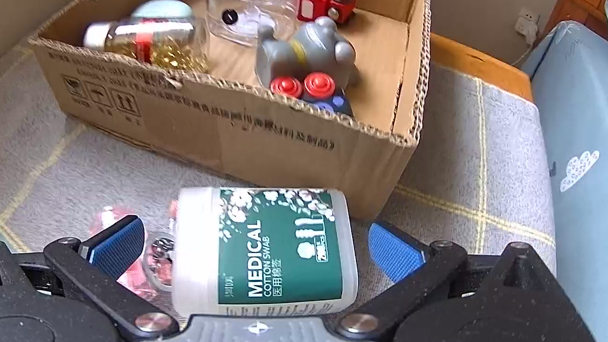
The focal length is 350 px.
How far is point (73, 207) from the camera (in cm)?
20.4
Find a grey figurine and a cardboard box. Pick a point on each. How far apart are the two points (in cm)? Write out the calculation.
Grey figurine: at (315, 47), depth ≈ 22.1 cm
Cardboard box: at (221, 121), depth ≈ 17.9 cm
Difference in the image plane ≈ 7.6 cm
Depth difference = 22.1 - 17.9 = 4.2 cm
Total distance = √(difference in the image plane² + depth difference²) = √(7.6² + 4.2²) = 8.7 cm
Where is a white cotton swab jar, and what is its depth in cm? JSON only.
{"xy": [252, 251], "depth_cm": 14.8}
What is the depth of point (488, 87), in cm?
28.5
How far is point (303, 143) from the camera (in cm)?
16.6
